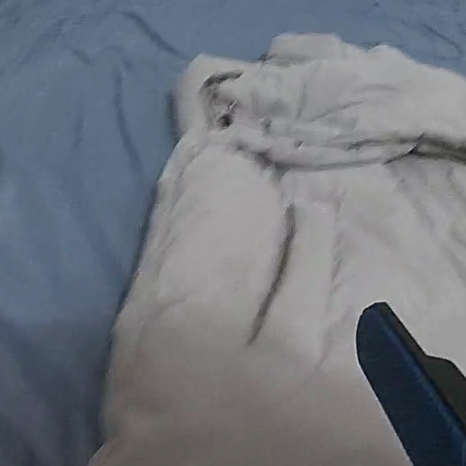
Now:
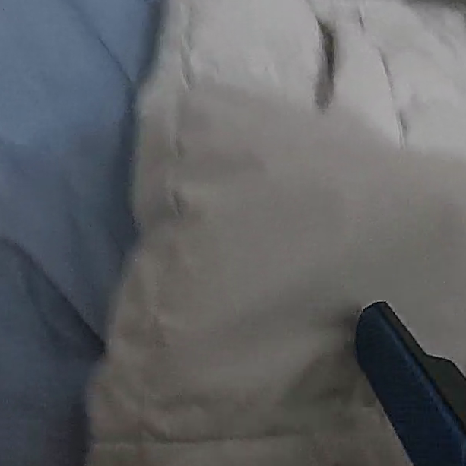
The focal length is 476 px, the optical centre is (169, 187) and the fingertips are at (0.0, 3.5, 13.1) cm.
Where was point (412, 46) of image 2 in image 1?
[379, 230]
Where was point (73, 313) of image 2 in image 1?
out of view
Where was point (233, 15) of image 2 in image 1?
[202, 233]
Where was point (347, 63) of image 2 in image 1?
[294, 278]
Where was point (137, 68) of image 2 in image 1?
[129, 268]
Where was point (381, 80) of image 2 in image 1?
[322, 295]
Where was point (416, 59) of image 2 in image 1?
[378, 248]
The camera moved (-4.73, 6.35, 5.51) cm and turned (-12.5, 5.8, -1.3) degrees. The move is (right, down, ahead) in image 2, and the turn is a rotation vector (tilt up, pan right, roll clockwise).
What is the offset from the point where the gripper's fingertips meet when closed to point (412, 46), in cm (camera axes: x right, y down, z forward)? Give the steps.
Same point in image 1: (379, 230)
Lens distortion: too large to triangulate
Estimated depth ≈ 28.9 cm
Right of the camera ≈ 16.9 cm
Down from the camera ≈ -9.8 cm
Offset = (right, down, depth) − fingertips = (16.9, -9.8, 28.9) − (0.0, 3.5, 13.1) = (16.9, -13.3, 15.8) cm
Is that point where the fingertips would close? no
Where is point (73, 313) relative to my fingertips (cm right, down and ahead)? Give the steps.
Same point in image 1: out of view, so can't triangulate
Estimated depth ≈ 20.7 cm
Right of the camera ≈ -4.3 cm
Down from the camera ≈ 5.7 cm
Offset = (right, down, depth) − fingertips = (-4.3, 5.7, 20.7) − (0.0, 3.5, 13.1) = (-4.3, 2.2, 7.6) cm
Is that point where the fingertips would close? no
